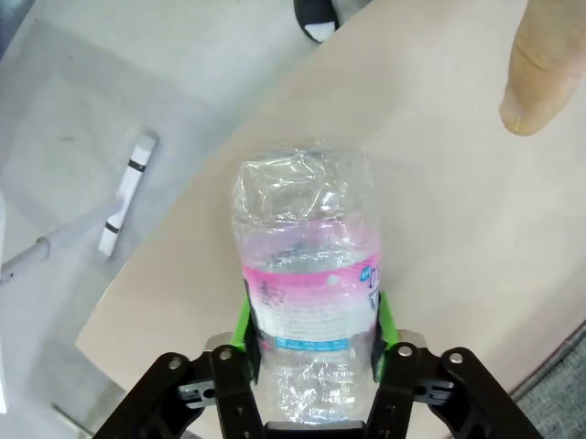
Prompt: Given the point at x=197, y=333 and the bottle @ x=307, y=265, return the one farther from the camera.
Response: That's the point at x=197, y=333.

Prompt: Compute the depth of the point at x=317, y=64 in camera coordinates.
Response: Its depth is about 0.129 meters.

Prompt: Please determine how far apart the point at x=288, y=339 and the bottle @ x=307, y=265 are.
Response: roughly 0.032 meters

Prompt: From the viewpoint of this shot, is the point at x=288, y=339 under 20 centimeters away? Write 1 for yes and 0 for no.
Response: 1

